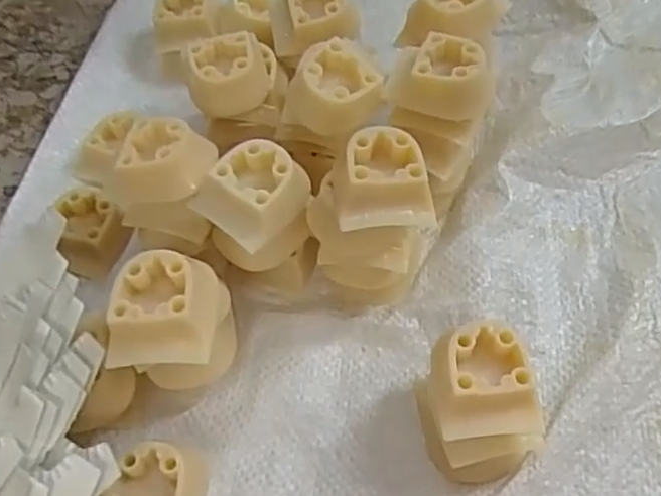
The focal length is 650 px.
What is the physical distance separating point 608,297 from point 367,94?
0.146 m

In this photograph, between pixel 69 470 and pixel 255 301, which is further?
pixel 255 301

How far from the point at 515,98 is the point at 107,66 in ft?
0.775

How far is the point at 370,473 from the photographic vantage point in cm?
26.1

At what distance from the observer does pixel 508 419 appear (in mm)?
235

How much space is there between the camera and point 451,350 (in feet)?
0.782

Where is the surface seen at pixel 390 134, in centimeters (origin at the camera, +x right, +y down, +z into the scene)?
(2.4, -4.5, 25.7)

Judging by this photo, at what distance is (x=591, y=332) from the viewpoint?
28.9cm

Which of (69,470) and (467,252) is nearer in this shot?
(69,470)

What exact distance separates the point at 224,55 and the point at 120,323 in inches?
5.81

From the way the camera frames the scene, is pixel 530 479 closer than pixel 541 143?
Yes

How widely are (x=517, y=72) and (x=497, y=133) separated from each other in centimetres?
4.7

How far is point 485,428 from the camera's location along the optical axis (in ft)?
0.774

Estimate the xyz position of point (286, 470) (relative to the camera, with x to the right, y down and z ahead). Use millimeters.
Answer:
(-18, 90, 264)

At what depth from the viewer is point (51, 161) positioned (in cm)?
35.0

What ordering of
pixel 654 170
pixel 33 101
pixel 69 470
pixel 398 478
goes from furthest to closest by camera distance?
pixel 33 101, pixel 654 170, pixel 398 478, pixel 69 470

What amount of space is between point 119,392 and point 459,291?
0.152 meters

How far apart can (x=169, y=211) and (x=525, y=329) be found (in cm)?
16.6

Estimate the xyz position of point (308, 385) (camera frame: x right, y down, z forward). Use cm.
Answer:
(-0.9, 5.9, 28.1)

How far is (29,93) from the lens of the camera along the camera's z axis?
0.393 metres

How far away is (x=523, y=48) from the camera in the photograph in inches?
15.08

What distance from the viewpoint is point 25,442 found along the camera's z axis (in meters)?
0.237

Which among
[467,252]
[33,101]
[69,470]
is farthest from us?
[33,101]
